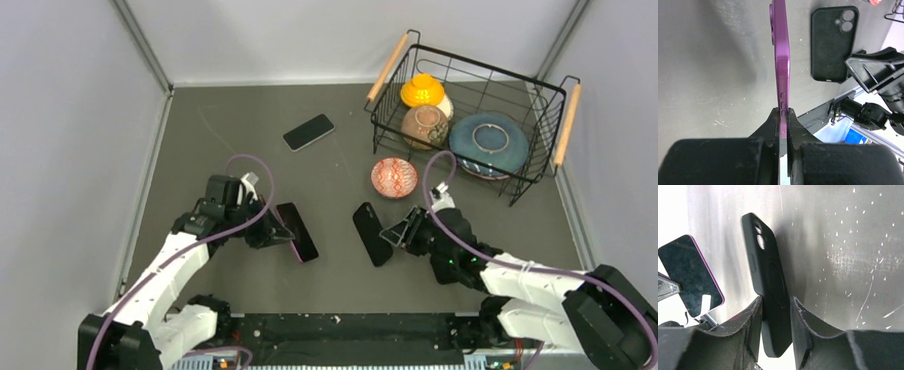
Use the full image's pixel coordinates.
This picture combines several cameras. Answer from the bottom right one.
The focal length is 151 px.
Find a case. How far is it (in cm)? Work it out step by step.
Location: (767, 289)
Endpoints: (757, 217), (782, 354)
Apparent size = √((782 - 757)² + (354 - 217)²) = 139 px
Real size ≈ 14.5 cm
Distance = focal length · real size / apparent size = 151 · 14.5 / 139 = 15.8 cm
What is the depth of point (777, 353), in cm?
14.6
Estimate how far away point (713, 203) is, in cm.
38.9
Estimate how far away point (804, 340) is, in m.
0.061
